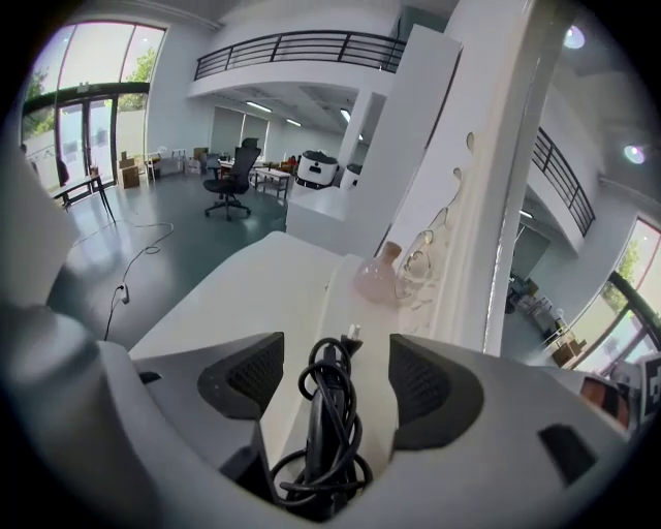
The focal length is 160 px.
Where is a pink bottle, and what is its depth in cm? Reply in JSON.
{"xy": [375, 276], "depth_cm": 28.1}
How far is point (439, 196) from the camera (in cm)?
34.8
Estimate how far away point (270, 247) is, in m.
0.49
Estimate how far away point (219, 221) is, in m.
1.93
